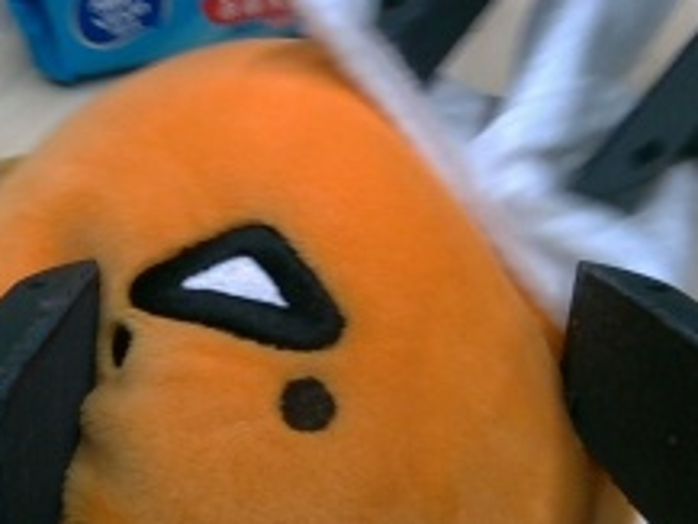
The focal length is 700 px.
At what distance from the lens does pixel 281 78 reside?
0.310 ft

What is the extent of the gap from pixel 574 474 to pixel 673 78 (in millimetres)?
66

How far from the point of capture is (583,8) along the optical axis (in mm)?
120

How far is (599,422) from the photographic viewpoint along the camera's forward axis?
8.9 centimetres

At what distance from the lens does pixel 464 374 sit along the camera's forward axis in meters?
0.100

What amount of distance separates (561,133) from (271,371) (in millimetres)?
65

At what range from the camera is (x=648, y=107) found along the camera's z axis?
0.386 ft

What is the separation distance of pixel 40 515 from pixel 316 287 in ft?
0.131

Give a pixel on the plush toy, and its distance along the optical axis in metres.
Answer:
(284, 406), 0.082 metres

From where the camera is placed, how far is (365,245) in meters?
0.087

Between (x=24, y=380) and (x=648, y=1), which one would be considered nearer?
(x=24, y=380)

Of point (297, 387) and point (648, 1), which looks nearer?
point (297, 387)

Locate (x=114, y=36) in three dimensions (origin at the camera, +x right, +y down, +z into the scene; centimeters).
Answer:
(-8.9, -8.6, 25.6)

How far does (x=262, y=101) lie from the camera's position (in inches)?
3.65

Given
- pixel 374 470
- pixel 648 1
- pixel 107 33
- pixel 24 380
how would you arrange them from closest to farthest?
pixel 24 380
pixel 374 470
pixel 648 1
pixel 107 33

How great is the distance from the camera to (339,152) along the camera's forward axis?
9.3 centimetres

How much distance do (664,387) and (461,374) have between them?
2.9 centimetres

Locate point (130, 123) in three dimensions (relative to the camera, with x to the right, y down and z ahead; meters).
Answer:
(-0.031, -0.019, 0.095)
